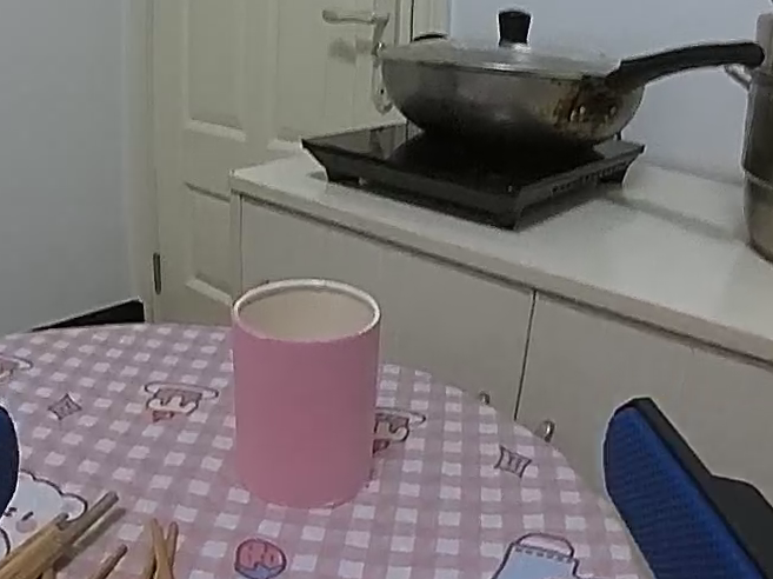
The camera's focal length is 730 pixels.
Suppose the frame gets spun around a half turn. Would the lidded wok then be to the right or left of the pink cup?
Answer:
left
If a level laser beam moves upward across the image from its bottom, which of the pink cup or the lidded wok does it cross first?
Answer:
the pink cup
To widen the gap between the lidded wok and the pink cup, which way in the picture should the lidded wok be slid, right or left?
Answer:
right
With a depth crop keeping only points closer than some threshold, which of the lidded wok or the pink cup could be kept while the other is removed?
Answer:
the pink cup
